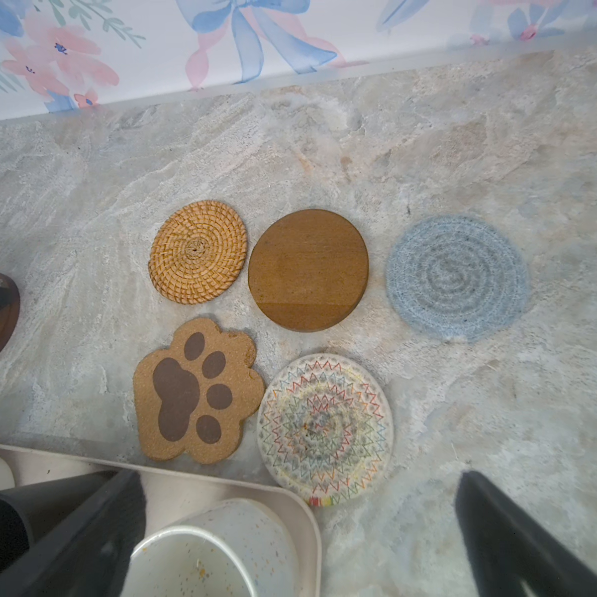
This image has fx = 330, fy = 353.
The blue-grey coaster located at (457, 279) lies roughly 22.9 cm from the fingertips.
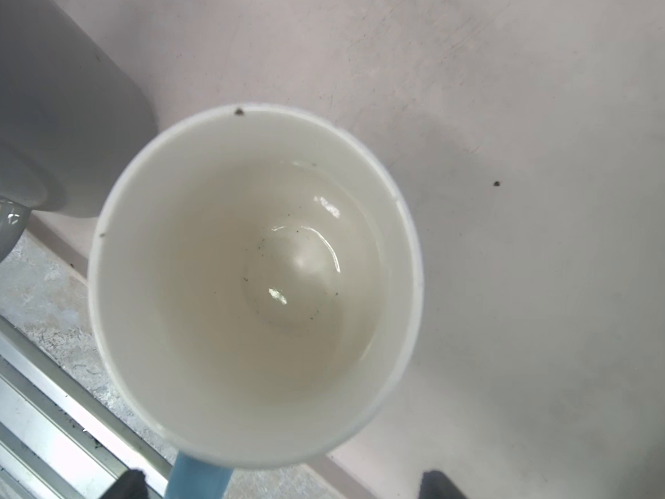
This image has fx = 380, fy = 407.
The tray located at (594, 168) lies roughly 19.1 cm from the fingertips.
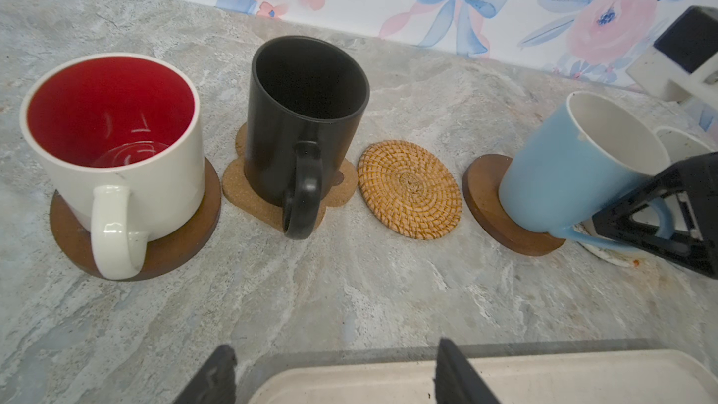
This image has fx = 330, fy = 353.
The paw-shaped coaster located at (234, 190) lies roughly 19.4 cm from the fingertips.
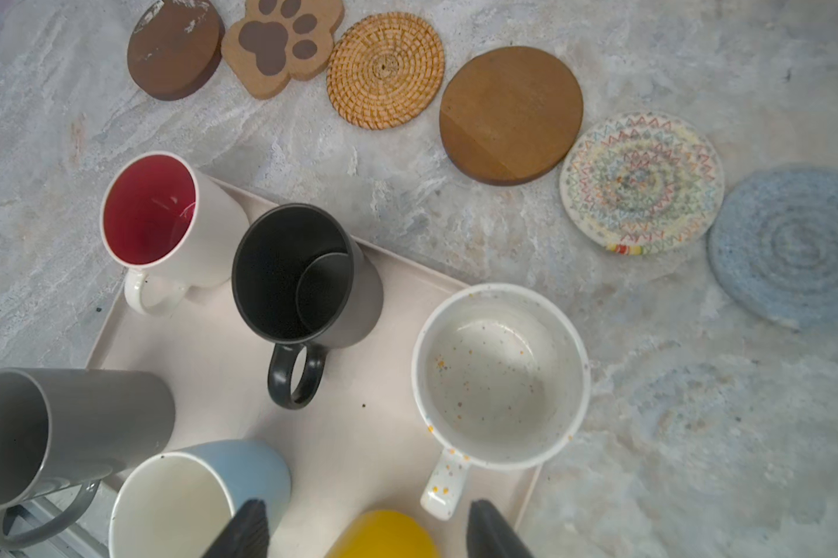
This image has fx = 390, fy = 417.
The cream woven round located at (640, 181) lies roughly 30.9 cm from the fingertips.
